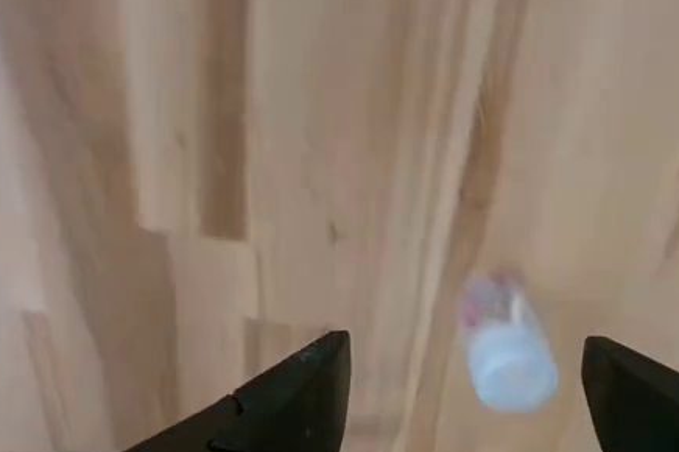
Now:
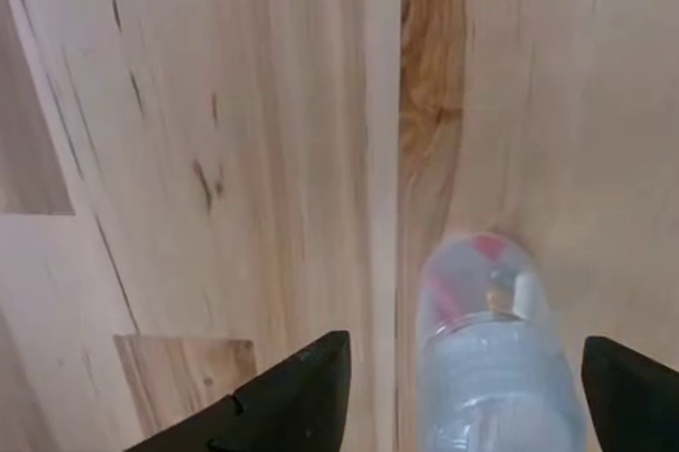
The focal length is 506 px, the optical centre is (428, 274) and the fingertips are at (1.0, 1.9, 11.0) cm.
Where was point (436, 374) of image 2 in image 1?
[462, 359]
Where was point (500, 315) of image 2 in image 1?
[503, 322]
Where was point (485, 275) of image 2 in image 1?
[495, 298]
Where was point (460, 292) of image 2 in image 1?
[480, 307]
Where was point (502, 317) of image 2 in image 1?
[504, 323]
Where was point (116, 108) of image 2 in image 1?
[292, 184]
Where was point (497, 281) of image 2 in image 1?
[501, 302]
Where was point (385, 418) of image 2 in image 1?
[411, 385]
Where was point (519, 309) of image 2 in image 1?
[514, 319]
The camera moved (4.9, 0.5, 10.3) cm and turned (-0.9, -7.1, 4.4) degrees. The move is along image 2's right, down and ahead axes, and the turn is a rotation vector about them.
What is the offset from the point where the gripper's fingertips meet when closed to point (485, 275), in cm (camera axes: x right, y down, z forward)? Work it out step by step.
Match in image 1: (495, 298)
Lens distortion: small
Corrected for the turn = (495, 298) rotated by (0.9, 7.1, -4.4) degrees = (561, 283)
Disparity in x = 561 - 485 = 76 px
Pixels from centre = 561 - 428 = 133 px
Depth = (focal length × move right - pixels from centre × move ahead) / disparity = (506 × 4.9 - 133 × 10.3) / 76 = (2479.4 - 1369.9) / 76 = 1109.5 / 76 = 14.6 cm
Right of the camera = (x - centre x) × depth / focal length = (485 - 428) × 14.6 / 506 = 1.6 cm
Down from the camera = (y - centre y) × depth / focal length = (275 - 274) × 14.6 / 506 = 0.0 cm
Offset = (right, down, depth) - fingertips = (1.6, 0.0, 14.6) - (1.0, 1.9, 11.0) = (0.6, -1.9, 3.6) cm
Between the fingers? no
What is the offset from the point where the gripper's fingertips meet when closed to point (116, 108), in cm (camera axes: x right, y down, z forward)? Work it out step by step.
Match in image 1: (292, 184)
Lens distortion: small
Corrected for the turn = (292, 184) rotated by (0.9, 7.1, -4.4) degrees = (350, 186)
Disparity in x = 350 - 116 = 234 px
Pixels from centre = 350 - 428 = -78 px
Depth = (focal length × move right - pixels from centre × move ahead) / disparity = (506 × 4.9 - (-78) × 10.3) / 234 = (2479.4 - (-803.4)) / 234 = 3282.8 / 234 = 14.0 cm
Right of the camera ≈ -8.8 cm
Down from the camera ≈ -4.6 cm
Offset = (right, down, depth) - fingertips = (-8.8, -4.6, 14.0) - (1.0, 1.9, 11.0) = (-9.8, -6.5, 3.0) cm
Between the fingers? no
